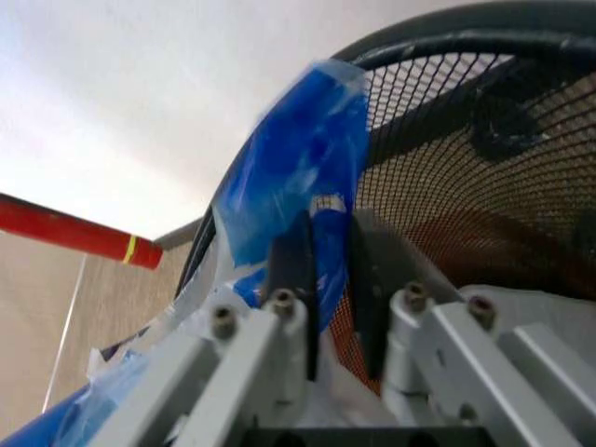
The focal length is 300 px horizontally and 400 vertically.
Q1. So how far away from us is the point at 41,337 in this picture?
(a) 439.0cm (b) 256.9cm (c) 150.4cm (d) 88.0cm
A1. c

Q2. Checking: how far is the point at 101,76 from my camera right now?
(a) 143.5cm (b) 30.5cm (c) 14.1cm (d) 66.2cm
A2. b

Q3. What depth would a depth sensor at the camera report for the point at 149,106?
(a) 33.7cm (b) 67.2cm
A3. a

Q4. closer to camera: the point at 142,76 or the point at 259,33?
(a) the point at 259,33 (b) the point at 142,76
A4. a

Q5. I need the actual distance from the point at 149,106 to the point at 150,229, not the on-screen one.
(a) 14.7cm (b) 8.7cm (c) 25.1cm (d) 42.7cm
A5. d

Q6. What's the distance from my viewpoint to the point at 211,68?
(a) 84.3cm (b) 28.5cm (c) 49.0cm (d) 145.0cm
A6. b

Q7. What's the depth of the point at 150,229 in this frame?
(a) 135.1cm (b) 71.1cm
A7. b

